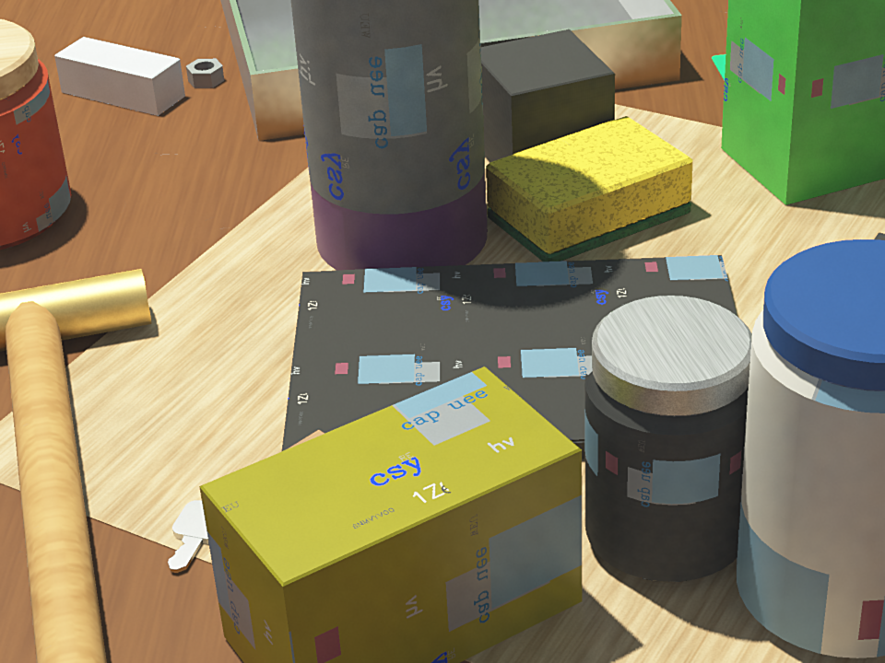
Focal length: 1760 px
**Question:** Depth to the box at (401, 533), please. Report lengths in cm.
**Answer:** 60.1 centimetres

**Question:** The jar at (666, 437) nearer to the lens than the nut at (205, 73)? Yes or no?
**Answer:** yes

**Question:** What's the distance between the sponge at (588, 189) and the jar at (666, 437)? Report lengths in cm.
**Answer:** 25.6 centimetres

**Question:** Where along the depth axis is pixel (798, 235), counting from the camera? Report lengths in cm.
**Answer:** 88.4 centimetres

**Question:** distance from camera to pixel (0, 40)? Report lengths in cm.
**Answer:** 89.1 centimetres

